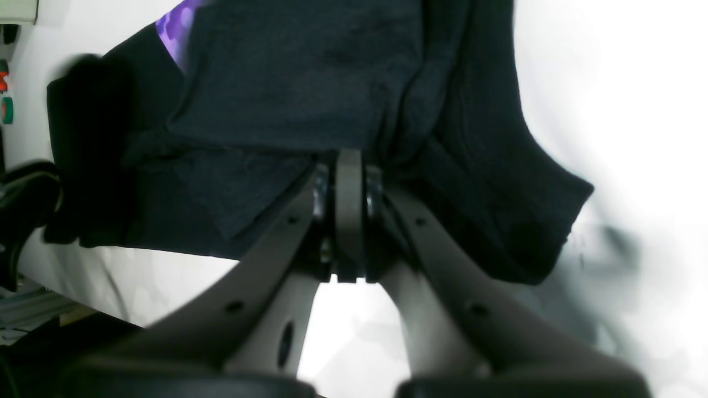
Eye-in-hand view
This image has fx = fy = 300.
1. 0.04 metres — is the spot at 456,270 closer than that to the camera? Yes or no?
no
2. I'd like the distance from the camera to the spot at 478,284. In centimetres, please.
6.4 centimetres
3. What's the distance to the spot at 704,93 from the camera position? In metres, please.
0.116 metres
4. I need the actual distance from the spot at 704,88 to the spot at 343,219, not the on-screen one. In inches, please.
6.0 inches
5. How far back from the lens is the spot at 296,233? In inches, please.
3.2 inches
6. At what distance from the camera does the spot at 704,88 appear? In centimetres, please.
11.6 centimetres
